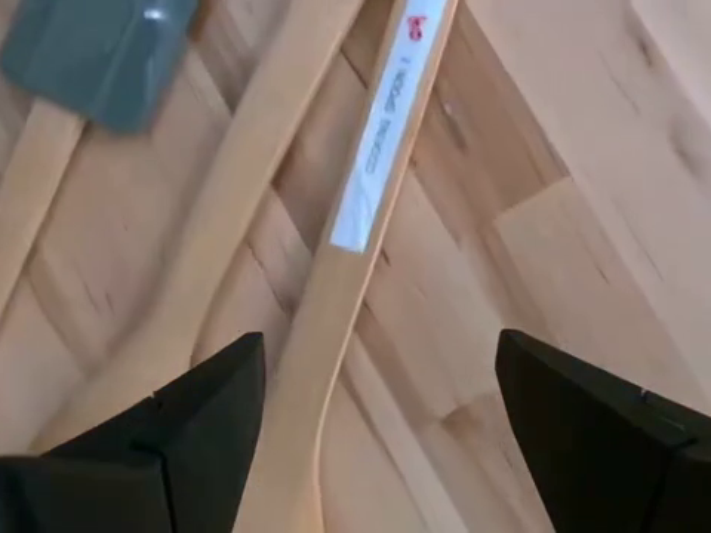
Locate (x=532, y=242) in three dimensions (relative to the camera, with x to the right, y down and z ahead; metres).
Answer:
(0.058, -0.008, 0.160)

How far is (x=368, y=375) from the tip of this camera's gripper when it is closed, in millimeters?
59

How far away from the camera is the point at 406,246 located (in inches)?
6.45

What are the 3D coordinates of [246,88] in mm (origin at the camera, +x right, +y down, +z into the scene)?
(-38, -62, 164)

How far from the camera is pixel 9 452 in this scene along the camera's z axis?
0.18 m

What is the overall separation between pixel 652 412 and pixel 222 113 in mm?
154

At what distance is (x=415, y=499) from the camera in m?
0.16

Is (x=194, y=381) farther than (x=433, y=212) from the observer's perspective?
No

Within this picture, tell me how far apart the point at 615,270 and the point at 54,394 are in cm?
20.4

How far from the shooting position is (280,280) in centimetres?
16.8

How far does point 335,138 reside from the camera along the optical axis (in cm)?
16.7

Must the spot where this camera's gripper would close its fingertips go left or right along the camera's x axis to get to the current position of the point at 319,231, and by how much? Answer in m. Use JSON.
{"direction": "left", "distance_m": 0.021}

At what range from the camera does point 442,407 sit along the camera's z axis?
0.533 ft

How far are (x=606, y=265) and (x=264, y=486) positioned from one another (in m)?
0.14

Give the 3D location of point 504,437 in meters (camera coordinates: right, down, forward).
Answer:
(0.049, 0.057, 0.160)

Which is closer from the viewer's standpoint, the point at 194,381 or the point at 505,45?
the point at 194,381

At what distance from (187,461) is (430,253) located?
0.11 m

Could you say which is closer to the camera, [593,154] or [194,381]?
[194,381]

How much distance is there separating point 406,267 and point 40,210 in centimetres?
13.6

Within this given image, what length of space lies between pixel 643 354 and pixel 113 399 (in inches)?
7.01

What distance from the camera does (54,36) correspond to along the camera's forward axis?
16.8 centimetres

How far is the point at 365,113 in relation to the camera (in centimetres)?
16.0

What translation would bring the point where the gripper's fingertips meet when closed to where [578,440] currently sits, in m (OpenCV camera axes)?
(0.027, 0.009, -0.033)

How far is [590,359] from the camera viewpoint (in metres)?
0.16

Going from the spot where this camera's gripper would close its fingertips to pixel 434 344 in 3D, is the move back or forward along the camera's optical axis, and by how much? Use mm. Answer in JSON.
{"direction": "forward", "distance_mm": 53}
